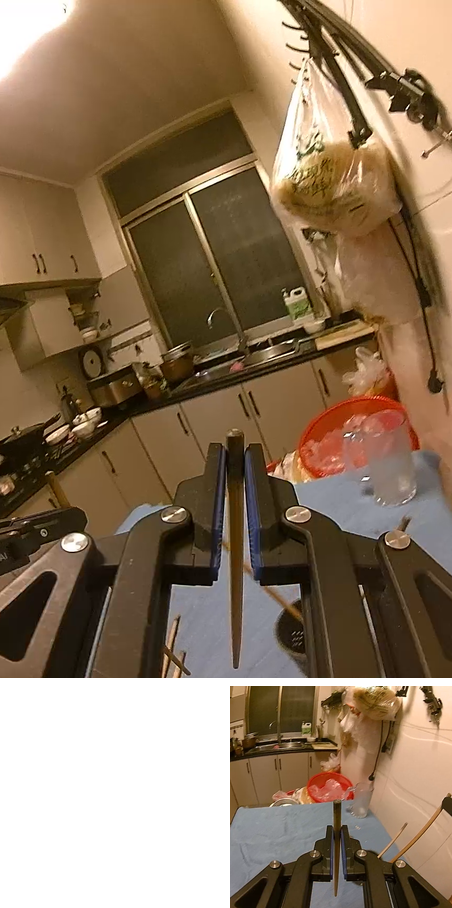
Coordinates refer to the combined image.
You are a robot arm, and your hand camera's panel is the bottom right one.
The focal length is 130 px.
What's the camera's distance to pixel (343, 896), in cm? Roughly 28.5 cm.
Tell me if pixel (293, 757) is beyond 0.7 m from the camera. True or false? true
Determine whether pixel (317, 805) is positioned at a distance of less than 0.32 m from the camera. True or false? false
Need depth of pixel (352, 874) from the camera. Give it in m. Somewhere near 0.064 m.
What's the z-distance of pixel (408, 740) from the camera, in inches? Its depth is about 18.5 in.
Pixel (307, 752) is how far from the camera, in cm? 134.3 cm.
